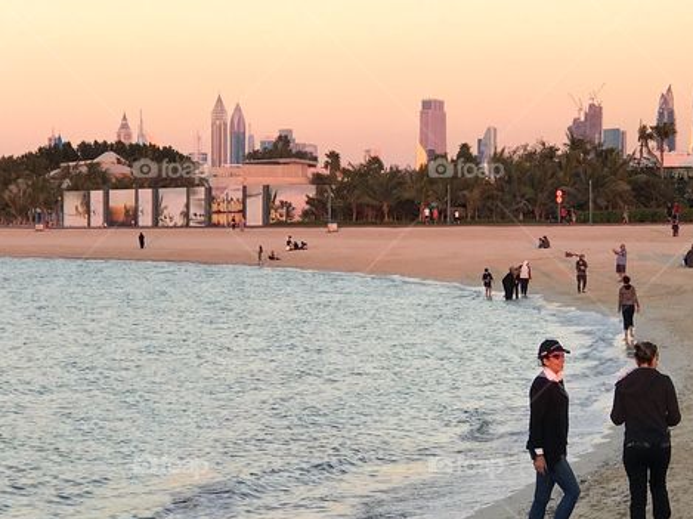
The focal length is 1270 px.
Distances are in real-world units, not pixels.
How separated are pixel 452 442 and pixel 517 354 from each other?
13626 mm

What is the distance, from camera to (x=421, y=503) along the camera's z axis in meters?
15.7

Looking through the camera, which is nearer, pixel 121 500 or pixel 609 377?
pixel 121 500

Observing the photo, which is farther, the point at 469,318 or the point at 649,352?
the point at 469,318

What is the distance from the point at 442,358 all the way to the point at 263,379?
4981mm

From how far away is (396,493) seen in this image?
1665 cm

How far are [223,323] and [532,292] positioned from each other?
1512cm

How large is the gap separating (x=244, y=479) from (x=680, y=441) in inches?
244

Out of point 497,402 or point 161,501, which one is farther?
point 497,402

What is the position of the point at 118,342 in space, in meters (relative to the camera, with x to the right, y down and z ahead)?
(-7.71, 2.82, 43.98)

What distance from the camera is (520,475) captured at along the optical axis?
1708cm

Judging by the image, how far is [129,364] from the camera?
122ft

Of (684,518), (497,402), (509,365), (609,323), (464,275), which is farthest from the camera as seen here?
(464,275)

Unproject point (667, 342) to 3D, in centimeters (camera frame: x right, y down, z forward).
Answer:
(836, 216, 3270)

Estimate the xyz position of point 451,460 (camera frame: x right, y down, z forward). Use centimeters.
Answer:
(156, 299, 1886)

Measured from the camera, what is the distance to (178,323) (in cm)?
5104

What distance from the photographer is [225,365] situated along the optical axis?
3529 cm

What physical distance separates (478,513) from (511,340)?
23166 mm

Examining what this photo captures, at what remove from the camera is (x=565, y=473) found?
36.0 ft

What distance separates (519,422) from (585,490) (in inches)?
293

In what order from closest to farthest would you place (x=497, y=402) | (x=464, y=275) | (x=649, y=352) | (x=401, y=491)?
(x=649, y=352) < (x=401, y=491) < (x=497, y=402) < (x=464, y=275)

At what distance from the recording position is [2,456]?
2195 cm

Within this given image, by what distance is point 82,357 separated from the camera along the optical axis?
1562 inches
